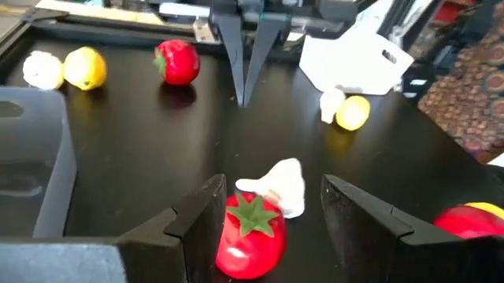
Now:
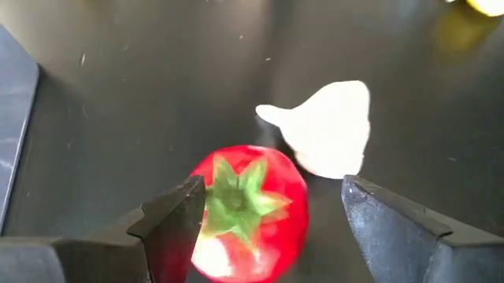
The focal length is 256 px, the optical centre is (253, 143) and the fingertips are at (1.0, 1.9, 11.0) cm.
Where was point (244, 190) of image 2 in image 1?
[254, 210]
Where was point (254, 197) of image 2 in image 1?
[261, 213]
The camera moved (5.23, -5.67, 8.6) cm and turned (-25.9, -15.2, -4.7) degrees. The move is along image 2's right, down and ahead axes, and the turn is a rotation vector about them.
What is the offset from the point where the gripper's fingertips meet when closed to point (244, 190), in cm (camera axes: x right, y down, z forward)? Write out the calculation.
Match in image 1: (254, 210)
Lens distortion: small
With the camera's turn undone = (254, 210) rotated by (25.9, 15.2, 4.7) degrees = (323, 95)
Disparity in y = 95 - 190 = -95 px
Pixels from centre = 95 - 143 = -48 px
Depth = (focal length * move down - pixels from centre * move ahead) / disparity = (256 * (-5.67) - (-48) * 8.6) / (-95) = (-1451.52 - (-412.8)) / (-95) = -1038.72 / (-95) = 10.9 cm
Right of the camera = (x - centre x) * depth / focal length = (244 - 253) * 10.9 / 256 = -0.4 cm
Down from the camera = (y - centre y) * depth / focal length = (190 - 143) * 10.9 / 256 = 2.0 cm
Offset = (right, down, depth) - fingertips = (-0.4, 2.0, 10.9) - (1.0, 1.9, 11.0) = (-1.4, 0.1, -0.1) cm
Between the fingers? yes
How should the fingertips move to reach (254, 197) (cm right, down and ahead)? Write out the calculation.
Match in image 1: (261, 213)
Lens distortion: small
With the camera's turn undone = (261, 213) rotated by (25.9, 15.2, 4.7) degrees = (330, 98)
Disparity in y = 98 - 197 = -99 px
Pixels from centre = 98 - 143 = -45 px
Depth = (focal length * move down - pixels from centre * move ahead) / disparity = (256 * (-5.67) - (-45) * 8.6) / (-99) = (-1451.52 - (-387)) / (-99) = -1064.52 / (-99) = 10.8 cm
Right of the camera = (x - centre x) * depth / focal length = (254 - 253) * 10.8 / 256 = 0.0 cm
Down from the camera = (y - centre y) * depth / focal length = (197 - 143) * 10.8 / 256 = 2.3 cm
Offset = (right, down, depth) - fingertips = (0.0, 2.3, 10.8) - (1.0, 1.9, 11.0) = (-1.0, 0.4, -0.2) cm
Between the fingers? yes
